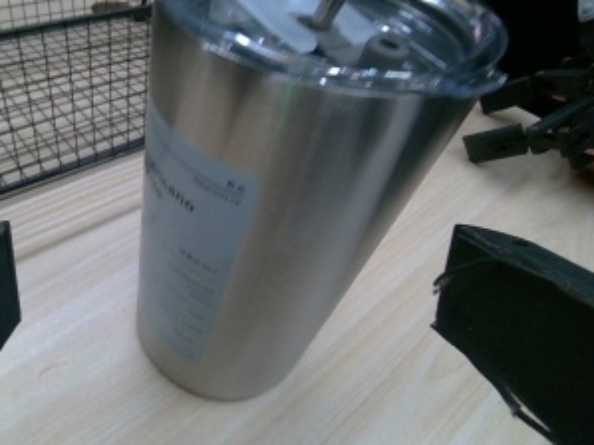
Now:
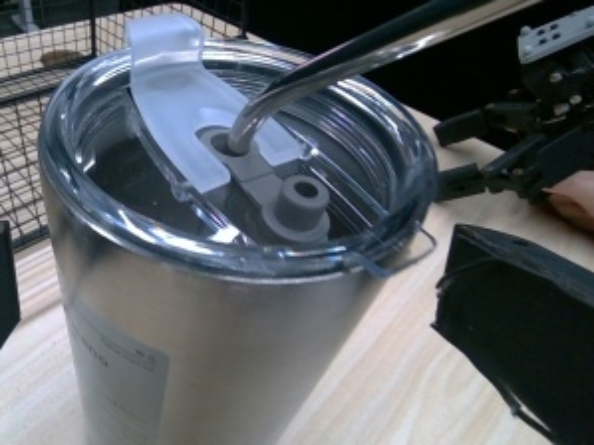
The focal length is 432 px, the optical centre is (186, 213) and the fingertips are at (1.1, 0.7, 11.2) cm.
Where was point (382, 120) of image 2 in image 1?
[451, 12]
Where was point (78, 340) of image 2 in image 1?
[164, 195]
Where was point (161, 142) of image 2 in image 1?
[254, 12]
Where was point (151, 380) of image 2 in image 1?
[235, 216]
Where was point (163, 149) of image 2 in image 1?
[256, 18]
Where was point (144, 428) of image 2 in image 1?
[213, 280]
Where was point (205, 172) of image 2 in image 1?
[295, 37]
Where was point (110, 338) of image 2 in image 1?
[203, 173]
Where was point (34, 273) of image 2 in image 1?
[86, 194]
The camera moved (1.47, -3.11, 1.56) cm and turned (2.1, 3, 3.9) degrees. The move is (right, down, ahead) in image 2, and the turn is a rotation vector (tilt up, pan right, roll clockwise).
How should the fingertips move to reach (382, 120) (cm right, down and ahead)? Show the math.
Same point in image 1: (451, 12)
Lens distortion: small
Corrected for the turn = (451, 12) rotated by (-2.1, -3, -3.9) degrees = (404, 20)
Shift in y = 20 - 120 = -100 px
Pixels from centre = 20 - 213 = -193 px
Depth = (focal length · move down - pixels from centre · move ahead) / shift = (432 · (-3.11) - (-193) · 1.56) / (-100) = (-1343.52 - (-301.08)) / (-100) = -1042.44 / (-100) = 10.4 cm
Right of the camera = (x - centre x) · depth / focal length = (382 - 186) · 10.4 / 432 = 4.7 cm
Down from the camera = (y - centre y) · depth / focal length = (120 - 213) · 10.4 / 432 = -2.2 cm
From the fingertips = (right, down, depth) - fingertips = (4.7, -2.2, 10.4) - (1.1, 0.7, 11.2) = (3.6, -2.9, -0.8) cm
Would the fingertips close on that exact spot? no
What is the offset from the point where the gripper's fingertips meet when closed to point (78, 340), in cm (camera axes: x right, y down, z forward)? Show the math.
Same point in image 1: (164, 195)
Lens distortion: small
Corrected for the turn = (164, 195) rotated by (-2.1, -3, -3.9) degrees = (141, 213)
Shift in y = 213 - 340 = -127 px
Pixels from centre = 213 - 213 = 0 px
Depth = (focal length · move down - pixels from centre · move ahead) / shift = (432 · (-3.11) - 0 · 1.56) / (-127) = (-1343.52 - 0) / (-127) = -1343.52 / (-127) = 10.6 cm
Right of the camera = (x - centre x) · depth / focal length = (78 - 186) · 10.6 / 432 = -2.6 cm
Down from the camera = (y - centre y) · depth / focal length = (340 - 213) · 10.6 / 432 = 3.1 cm
From the fingertips = (right, down, depth) - fingertips = (-2.6, 3.1, 10.6) - (1.1, 0.7, 11.2) = (-3.7, 2.4, -0.6) cm
Would the fingertips close on that exact spot? no
